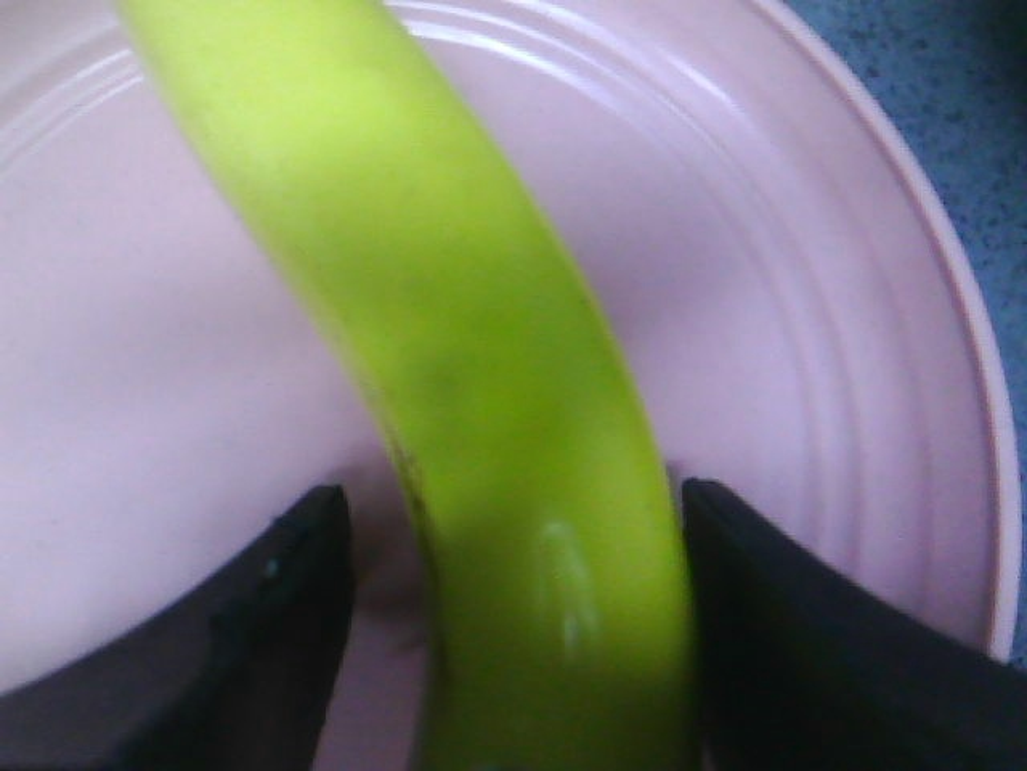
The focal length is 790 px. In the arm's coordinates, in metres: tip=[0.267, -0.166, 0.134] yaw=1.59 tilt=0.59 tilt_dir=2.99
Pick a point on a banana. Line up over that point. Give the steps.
Banana: pixel (482, 416)
Going straight down, the gripper lands at: (511, 578)
Gap right in the picture ≈ -0.009 m
Gap up in the picture ≈ 0.019 m
Picture right, in the arm's axes = (cos(yaw), sin(yaw)) = (cos(1.59), sin(1.59)) = (-0.019, 1.000)
Picture up, in the arm's axes = (-sin(yaw), cos(yaw)) = (-1.000, -0.019)
Move = gap right · picture right + gap up · picture up = -0.009 · (-0.019, 1.000) + 0.019 · (-1.000, -0.019) = (-0.019, -0.009) m
Target = tip + move = (0.267, -0.166) + (-0.019, -0.009) = (0.248, -0.175) m
Length of the move = √((-0.019)² + (-0.009)²) = 0.021 m
Lined up before the move (within 0.02 m)? 0.021 ≥ 0.02, so no
